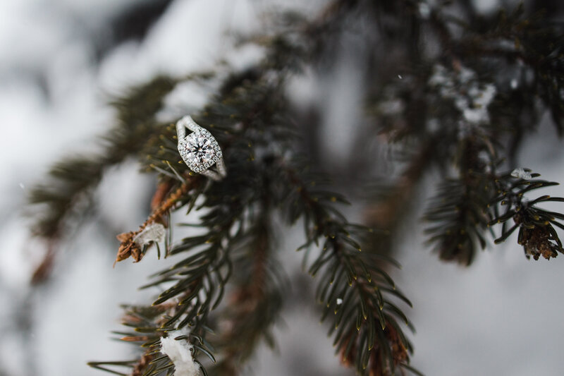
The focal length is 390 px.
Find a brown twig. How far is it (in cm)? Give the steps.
Location: (152, 219)
Edges: (113, 264), (193, 176)
Apparent size = √((193 - 113)² + (264 - 176)²) = 119 px
Real size ≈ 3.2 cm
Distance = focal length × real size / apparent size = 390 × 3.2 / 119 = 10.5 cm
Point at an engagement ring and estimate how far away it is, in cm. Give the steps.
Location: (199, 149)
Edges: (179, 120), (221, 179)
Apparent size = √((221 - 179)² + (179 - 120)²) = 72 px
Real size ≈ 2.0 cm
Distance = focal length × real size / apparent size = 390 × 2.0 / 72 = 10.8 cm
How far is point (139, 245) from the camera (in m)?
0.10
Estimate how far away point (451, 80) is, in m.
0.14
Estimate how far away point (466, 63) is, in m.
0.14
